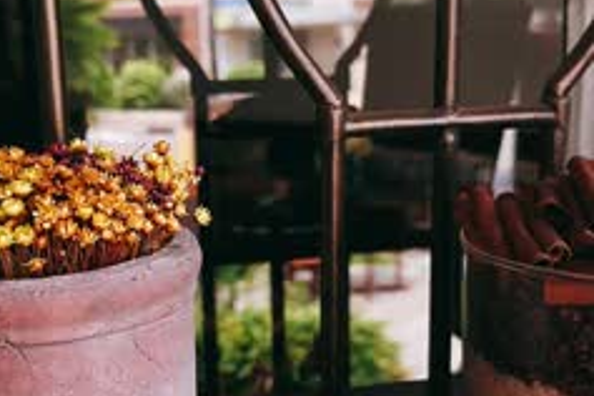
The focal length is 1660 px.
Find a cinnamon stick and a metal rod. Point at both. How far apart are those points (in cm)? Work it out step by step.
Cinnamon stick: at (520, 231), depth ≈ 66.3 cm
Metal rod: at (449, 53), depth ≈ 78.6 cm
Difference across the image ≈ 8.5 cm
Depth difference = 78.6 - 66.3 = 12.3 cm
Distance = √(difference across the image² + depth difference²) = √(8.5² + 12.3²) = 15.0 cm
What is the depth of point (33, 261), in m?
0.601
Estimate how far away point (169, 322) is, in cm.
62.9
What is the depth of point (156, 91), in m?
1.112
